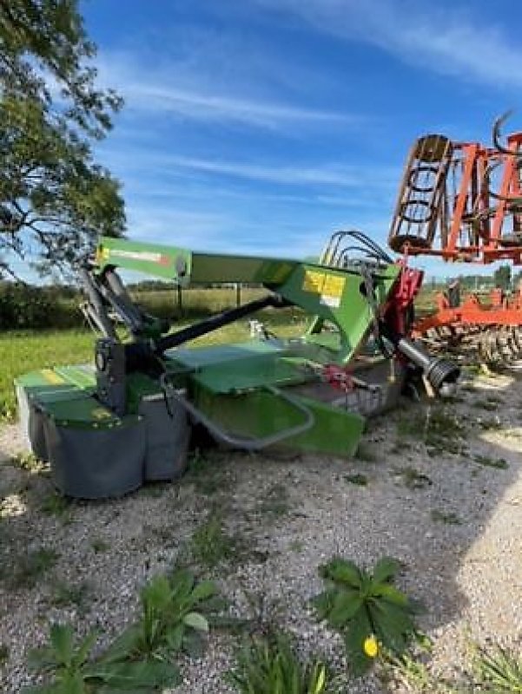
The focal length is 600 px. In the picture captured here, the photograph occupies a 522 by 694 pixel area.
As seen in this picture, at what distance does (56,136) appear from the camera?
53.1ft

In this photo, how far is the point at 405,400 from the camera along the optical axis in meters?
5.42

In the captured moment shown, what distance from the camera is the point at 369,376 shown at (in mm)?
4746

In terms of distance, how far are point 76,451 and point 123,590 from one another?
87cm

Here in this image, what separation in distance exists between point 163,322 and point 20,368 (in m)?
4.86

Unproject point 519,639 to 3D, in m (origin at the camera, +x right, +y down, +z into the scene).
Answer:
(1.00, 1.13, 2.30)

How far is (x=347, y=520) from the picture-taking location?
323 centimetres

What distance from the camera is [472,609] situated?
249cm

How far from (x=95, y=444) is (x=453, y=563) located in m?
1.90

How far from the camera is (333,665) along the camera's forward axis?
216cm

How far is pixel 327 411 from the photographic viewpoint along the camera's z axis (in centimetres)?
360

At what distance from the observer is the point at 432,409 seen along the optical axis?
5391mm

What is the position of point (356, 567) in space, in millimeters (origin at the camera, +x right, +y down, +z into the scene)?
(432, 999, 2699)

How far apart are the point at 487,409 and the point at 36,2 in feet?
50.3

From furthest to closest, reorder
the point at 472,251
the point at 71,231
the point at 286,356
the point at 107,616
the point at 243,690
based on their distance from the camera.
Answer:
the point at 71,231, the point at 472,251, the point at 286,356, the point at 107,616, the point at 243,690

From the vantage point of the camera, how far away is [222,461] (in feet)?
12.9

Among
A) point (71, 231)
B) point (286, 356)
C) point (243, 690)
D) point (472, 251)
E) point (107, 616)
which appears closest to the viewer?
point (243, 690)

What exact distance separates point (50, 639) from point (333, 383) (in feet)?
8.15

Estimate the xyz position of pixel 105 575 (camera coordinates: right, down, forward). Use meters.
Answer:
(-0.70, 1.03, 2.70)

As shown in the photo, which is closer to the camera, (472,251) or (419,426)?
(419,426)

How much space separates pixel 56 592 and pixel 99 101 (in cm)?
1727

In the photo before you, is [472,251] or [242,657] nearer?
[242,657]
